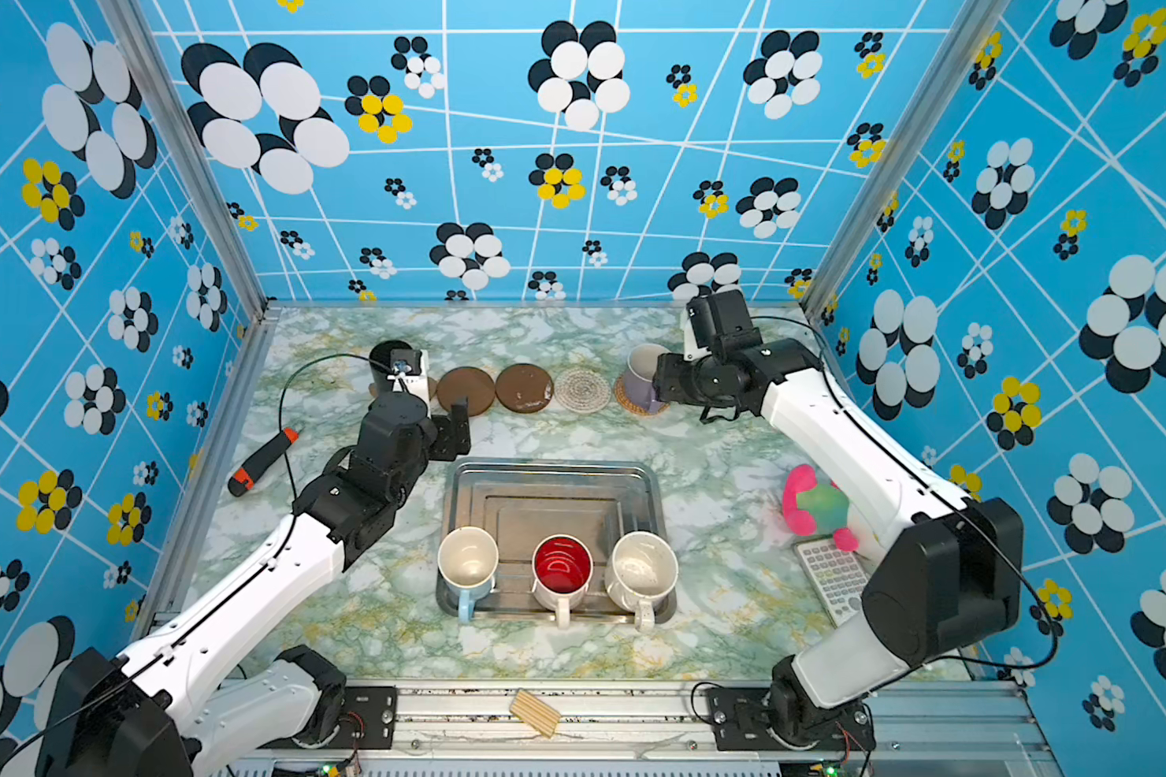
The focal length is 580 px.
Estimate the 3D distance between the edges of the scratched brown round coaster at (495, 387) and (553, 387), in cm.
10.7
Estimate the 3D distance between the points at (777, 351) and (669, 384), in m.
0.185
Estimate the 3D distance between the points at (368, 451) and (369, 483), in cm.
3.7
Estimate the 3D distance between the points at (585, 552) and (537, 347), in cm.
45.8
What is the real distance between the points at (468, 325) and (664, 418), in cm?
43.0
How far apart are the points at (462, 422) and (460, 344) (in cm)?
45.8
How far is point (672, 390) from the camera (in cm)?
77.8
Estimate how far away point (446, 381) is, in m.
1.096
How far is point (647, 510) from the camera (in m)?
0.932
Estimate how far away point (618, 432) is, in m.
1.035
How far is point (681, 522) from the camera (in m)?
0.926
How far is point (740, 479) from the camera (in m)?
0.972
